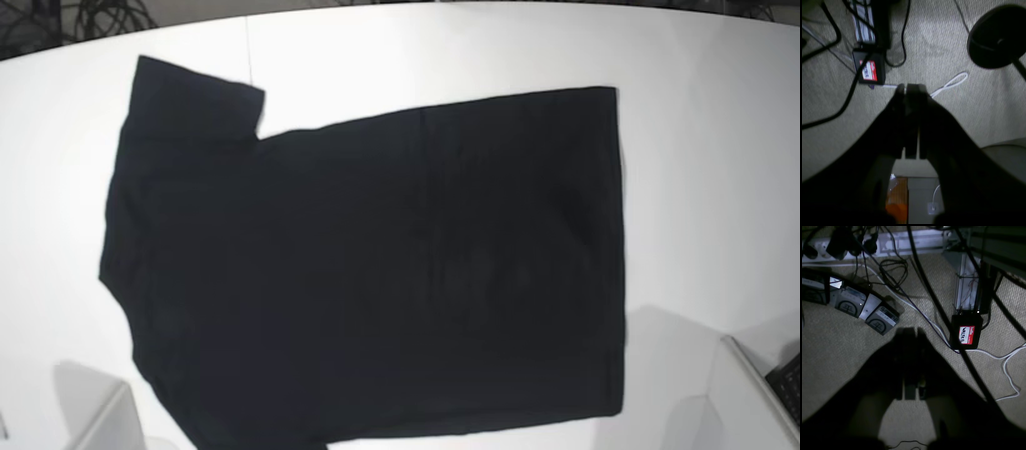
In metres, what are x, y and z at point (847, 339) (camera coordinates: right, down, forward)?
(-0.289, 0.005, 0.725)

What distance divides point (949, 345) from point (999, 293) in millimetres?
273

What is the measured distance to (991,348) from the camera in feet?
2.52

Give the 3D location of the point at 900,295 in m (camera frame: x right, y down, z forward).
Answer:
(-0.048, -0.153, 0.617)

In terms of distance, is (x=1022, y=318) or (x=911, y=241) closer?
(x=911, y=241)

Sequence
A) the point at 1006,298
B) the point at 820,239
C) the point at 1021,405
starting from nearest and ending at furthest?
the point at 820,239, the point at 1006,298, the point at 1021,405

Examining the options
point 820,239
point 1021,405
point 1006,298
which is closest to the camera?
point 820,239

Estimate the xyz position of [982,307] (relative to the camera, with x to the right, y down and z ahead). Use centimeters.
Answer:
(23.0, -10.4, 58.4)

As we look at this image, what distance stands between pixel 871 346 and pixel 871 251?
398mm

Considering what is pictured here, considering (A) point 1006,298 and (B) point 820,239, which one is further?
(A) point 1006,298

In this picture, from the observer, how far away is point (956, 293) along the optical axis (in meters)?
0.58

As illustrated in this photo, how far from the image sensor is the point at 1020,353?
2.549 feet

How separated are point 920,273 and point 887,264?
113 mm

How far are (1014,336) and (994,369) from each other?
0.633 ft

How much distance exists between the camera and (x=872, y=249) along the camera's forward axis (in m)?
0.46

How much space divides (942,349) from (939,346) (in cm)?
2.3

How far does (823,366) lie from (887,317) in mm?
463

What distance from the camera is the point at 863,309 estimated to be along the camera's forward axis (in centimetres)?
59.9

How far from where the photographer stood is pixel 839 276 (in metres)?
0.57

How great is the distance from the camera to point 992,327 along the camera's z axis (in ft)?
2.33

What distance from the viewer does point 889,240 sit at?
465 mm

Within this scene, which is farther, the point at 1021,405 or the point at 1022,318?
the point at 1021,405

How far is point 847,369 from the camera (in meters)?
0.82
